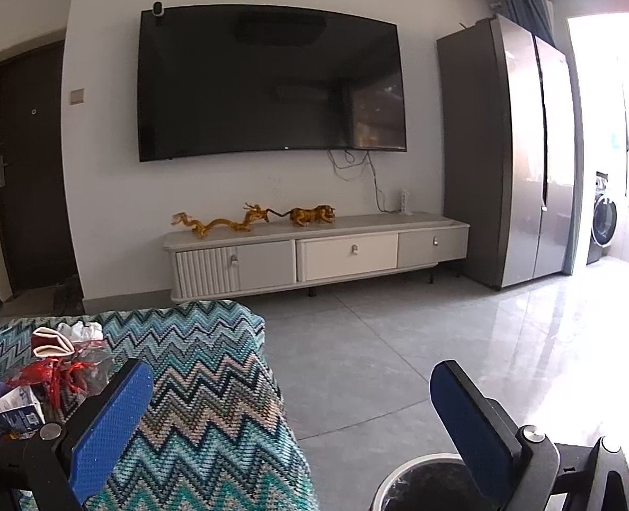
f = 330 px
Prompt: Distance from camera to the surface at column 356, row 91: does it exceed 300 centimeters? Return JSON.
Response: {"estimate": false}

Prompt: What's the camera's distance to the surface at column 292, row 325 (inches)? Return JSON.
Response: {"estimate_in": 61.3}

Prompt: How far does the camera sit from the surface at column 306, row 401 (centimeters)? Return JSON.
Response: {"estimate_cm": 102.8}

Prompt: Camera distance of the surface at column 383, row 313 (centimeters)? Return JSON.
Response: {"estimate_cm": 167.1}

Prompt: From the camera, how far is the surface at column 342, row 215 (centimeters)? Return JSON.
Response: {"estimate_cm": 202.3}

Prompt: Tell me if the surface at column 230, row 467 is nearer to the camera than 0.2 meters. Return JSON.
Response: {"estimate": false}

